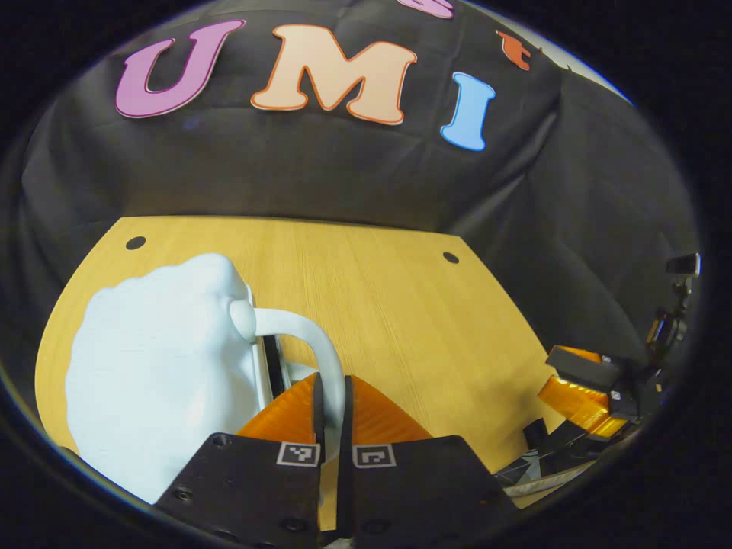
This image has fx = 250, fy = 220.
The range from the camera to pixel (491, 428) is 33.2 cm.
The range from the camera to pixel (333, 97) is 36.5 cm.
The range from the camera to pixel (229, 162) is 43.1 cm.
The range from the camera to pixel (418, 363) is 42.0 cm.
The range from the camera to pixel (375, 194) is 61.1 cm.
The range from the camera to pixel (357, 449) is 6.3 cm.
